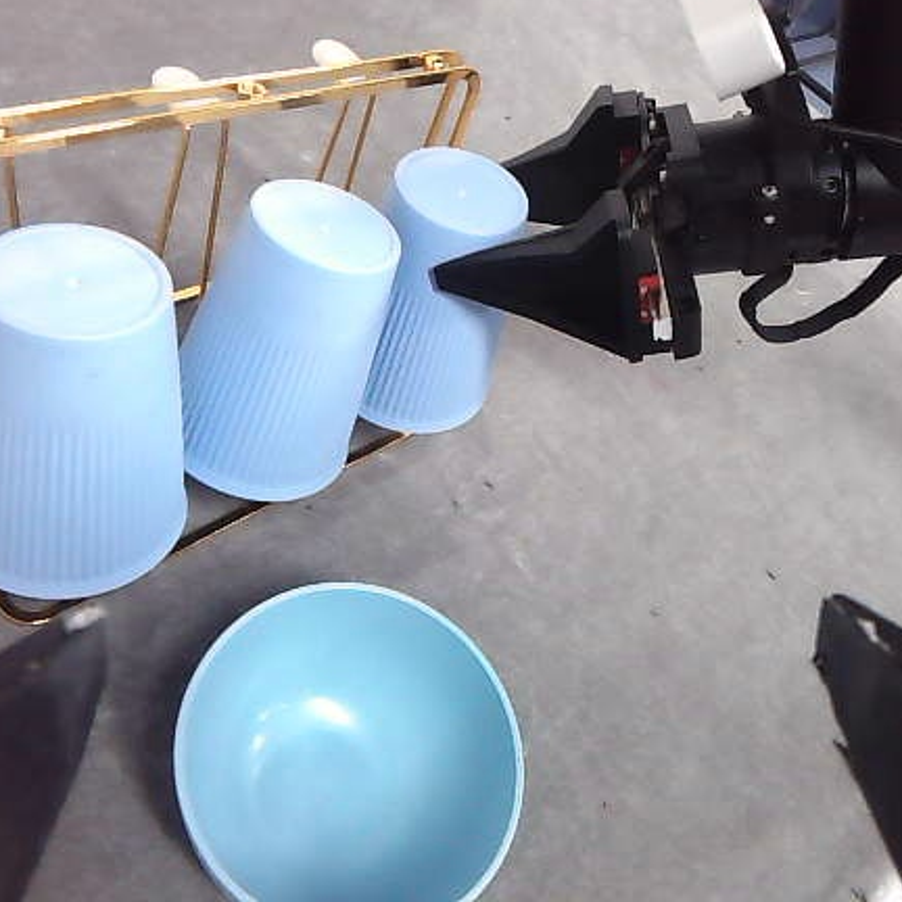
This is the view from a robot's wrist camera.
To extend this photo's scene beyond the cup, continuing away from the gripper, should I add canvas on the left or right edge?
A: right B: left
-> B
Splitting the photo into two halves along a vertical line through the gripper, is the cup found in the left or right part?
A: left B: right
-> A
